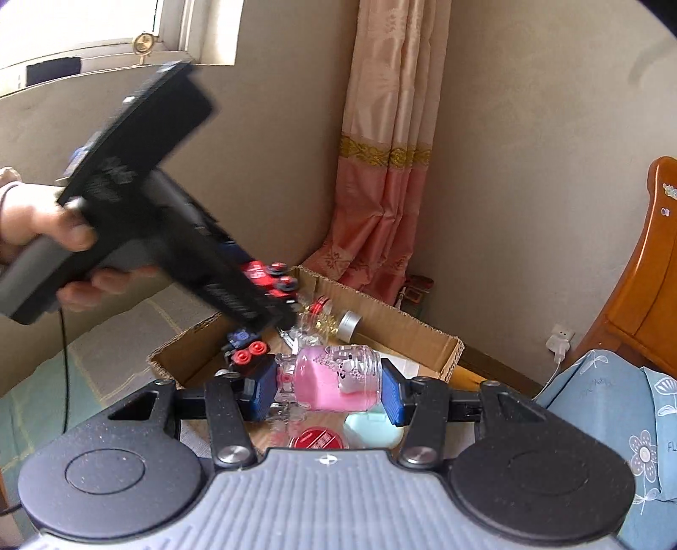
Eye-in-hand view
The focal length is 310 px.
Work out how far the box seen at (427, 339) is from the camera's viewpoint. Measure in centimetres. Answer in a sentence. The distance from the camera to the box seen at (427, 339) is 36.7 cm.
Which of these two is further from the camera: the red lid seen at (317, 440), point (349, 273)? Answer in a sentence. Of the red lid seen at (317, 440) and point (349, 273), the one sitting further away is point (349, 273).
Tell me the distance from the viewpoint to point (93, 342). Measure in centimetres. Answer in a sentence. Relative to the camera, point (93, 342) sits at a depth of 34.5 cm.
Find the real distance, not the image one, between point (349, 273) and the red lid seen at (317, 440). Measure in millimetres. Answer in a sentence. A string stretched from point (349, 273) to the red lid seen at (317, 440) would measure 642 mm.
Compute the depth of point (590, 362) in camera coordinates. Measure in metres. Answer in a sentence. From where the picture was taken, point (590, 362) is about 0.632 m away.
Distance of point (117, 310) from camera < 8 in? no
